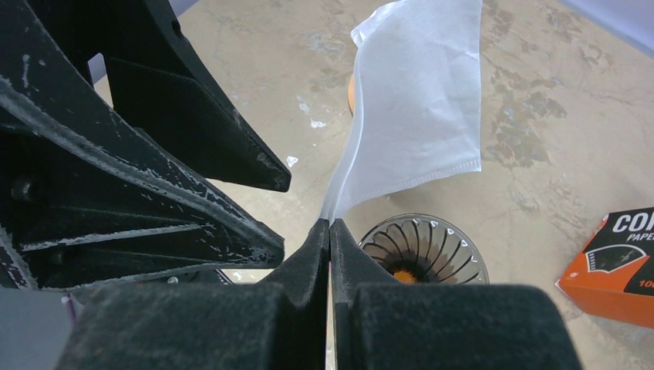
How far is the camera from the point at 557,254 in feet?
1.49

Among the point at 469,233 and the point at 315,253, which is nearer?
the point at 315,253

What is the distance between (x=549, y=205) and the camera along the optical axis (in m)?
0.47

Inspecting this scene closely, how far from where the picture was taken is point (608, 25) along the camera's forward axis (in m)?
0.56

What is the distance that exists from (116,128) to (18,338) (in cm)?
53.5

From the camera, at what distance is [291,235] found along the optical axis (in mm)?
469

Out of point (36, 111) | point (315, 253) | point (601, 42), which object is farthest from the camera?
point (601, 42)

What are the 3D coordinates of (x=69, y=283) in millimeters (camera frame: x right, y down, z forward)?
(-87, 31, 109)

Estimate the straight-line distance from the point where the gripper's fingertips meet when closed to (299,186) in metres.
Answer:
0.34

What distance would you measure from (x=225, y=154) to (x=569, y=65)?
61.0cm

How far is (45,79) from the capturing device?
0.07m

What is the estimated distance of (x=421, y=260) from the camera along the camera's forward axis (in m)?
0.31

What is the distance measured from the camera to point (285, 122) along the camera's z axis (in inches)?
20.35

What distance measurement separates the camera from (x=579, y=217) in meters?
0.47

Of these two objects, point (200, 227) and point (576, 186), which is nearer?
point (200, 227)

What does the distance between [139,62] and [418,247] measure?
0.25 meters

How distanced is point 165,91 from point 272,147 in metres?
0.38

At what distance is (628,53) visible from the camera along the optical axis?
54.3cm

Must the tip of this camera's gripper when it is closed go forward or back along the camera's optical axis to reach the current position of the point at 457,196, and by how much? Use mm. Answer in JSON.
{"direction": "forward", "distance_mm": 330}

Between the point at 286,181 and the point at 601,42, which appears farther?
the point at 601,42

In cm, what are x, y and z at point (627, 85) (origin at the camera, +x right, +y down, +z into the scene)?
(46.8, -16.8, 52.6)

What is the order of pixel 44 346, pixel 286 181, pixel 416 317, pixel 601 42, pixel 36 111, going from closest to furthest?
pixel 416 317, pixel 36 111, pixel 286 181, pixel 44 346, pixel 601 42

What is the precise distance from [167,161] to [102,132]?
0.061ft

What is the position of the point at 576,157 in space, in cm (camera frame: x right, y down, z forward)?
(36.2, -4.9, 49.3)

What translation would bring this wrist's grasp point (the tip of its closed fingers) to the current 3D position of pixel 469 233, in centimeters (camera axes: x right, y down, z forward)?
(19.1, 4.4, 31.5)

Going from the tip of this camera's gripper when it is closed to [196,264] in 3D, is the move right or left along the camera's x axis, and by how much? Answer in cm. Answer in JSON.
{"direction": "left", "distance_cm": 4.9}

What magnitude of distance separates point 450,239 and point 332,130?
0.940 feet
